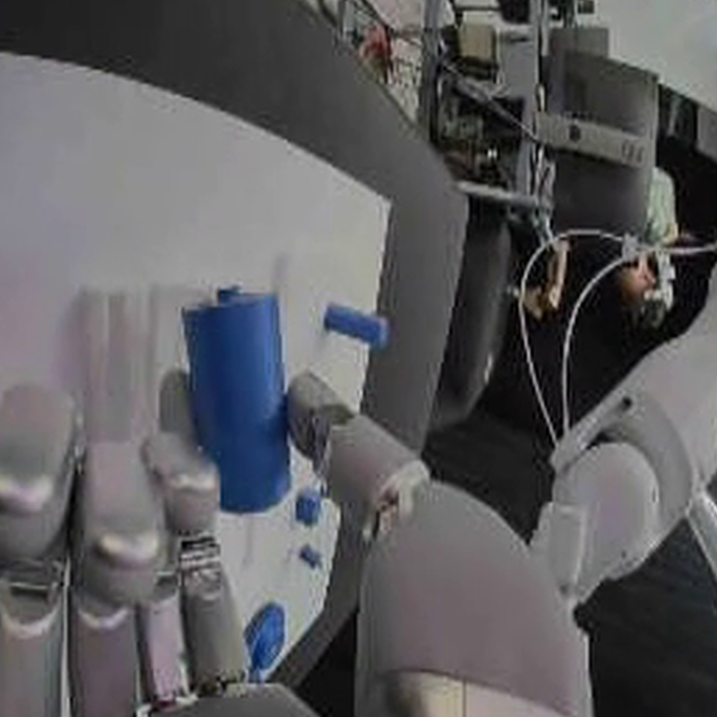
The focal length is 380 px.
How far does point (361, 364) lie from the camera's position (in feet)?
1.128

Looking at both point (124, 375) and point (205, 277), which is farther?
point (205, 277)

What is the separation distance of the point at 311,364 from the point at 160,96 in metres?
0.162

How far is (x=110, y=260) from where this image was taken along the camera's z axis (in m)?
0.114

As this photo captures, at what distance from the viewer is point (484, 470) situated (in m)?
2.369

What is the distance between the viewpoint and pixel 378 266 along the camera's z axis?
1.103ft

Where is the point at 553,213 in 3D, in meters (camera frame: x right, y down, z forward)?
(0.642, -0.394, 1.170)

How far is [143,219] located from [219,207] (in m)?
0.040

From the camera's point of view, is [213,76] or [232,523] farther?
[232,523]

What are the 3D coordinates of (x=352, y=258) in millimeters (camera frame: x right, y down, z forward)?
(-3, -61, 290)

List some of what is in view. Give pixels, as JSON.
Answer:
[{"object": "upright blue cylinder", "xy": [241, 397]}]

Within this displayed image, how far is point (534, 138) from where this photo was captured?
1084 mm

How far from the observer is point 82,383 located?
109 millimetres

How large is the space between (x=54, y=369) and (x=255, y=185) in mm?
117

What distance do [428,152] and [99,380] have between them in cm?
39.6

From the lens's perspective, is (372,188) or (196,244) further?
(372,188)

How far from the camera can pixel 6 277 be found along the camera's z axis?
8.0cm

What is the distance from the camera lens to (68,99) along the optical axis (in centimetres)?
8.9
